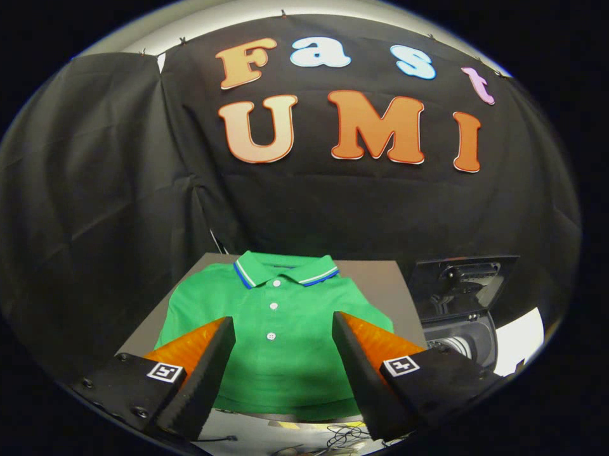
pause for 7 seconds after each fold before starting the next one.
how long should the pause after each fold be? the pause should be 7 seconds.
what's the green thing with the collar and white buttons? a polo shirt
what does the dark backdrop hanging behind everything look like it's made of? it looks like it's made of fabric.
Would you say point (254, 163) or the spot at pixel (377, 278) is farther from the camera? Point (254, 163).
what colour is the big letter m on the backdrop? orange
